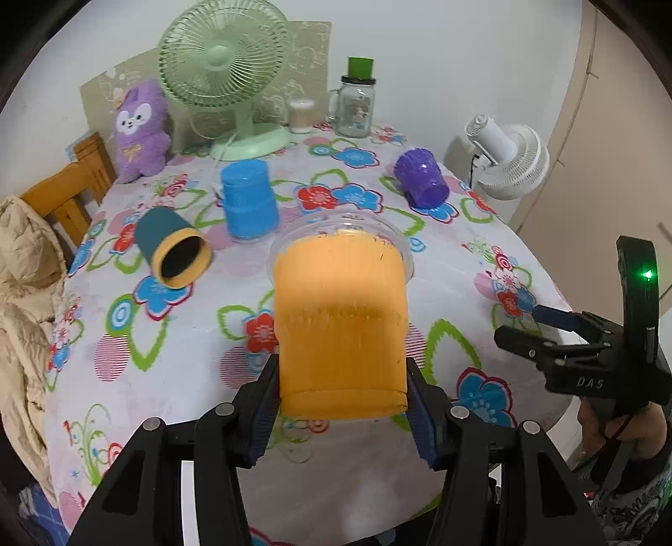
Query: I want to know how far the small white container at [300, 115] is from the camera. In cm, please.
Result: 46.5 cm
Query: How far is the white fan at [510, 158] located from the flowered table at [177, 399]? In cm, please.
Result: 91.1 cm
Query: Guess how far the orange cup at [340, 323] is from the lens. In cm, please.
Result: 9.1 cm
Query: Compare the blue cup at [250, 199] with point [171, 340]: which one is closer to the camera?
Result: point [171, 340]
Query: Note to self: check how much farther the white fan at [510, 158] is from the camera than point [355, 369]. In cm, please.
Result: 48.4 cm
Query: which one is more distant the flowered table at [177, 399] or the purple cup at [421, 179]
Result: the purple cup
Query: quick check: point [222, 348] or point [532, 273] closer to cam?
Result: point [222, 348]
Query: Distance of point [227, 137] from camera < 98 cm? Return a boolean.
Result: true
